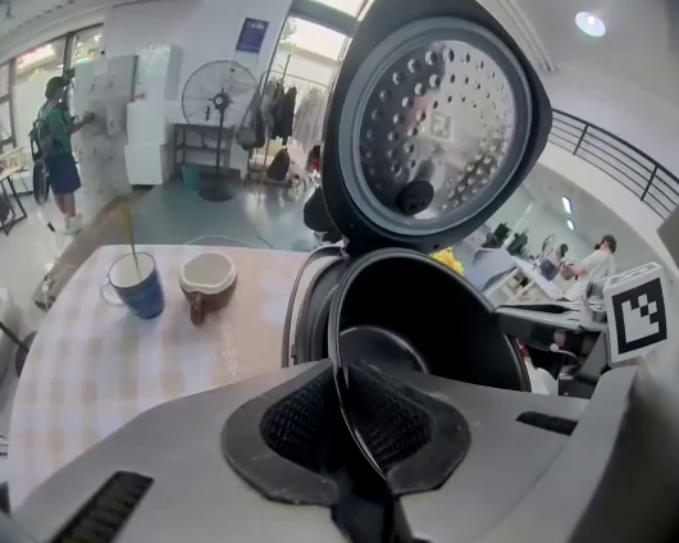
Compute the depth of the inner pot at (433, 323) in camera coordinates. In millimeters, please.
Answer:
Looks like 174 mm.
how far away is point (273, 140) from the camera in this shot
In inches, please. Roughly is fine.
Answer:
Its depth is about 86 in.
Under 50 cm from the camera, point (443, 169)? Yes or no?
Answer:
yes
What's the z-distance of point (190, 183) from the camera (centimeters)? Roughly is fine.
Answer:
188 cm or so.
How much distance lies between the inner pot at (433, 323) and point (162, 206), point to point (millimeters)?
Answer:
It's about 2492 mm.
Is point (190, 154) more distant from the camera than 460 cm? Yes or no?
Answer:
no
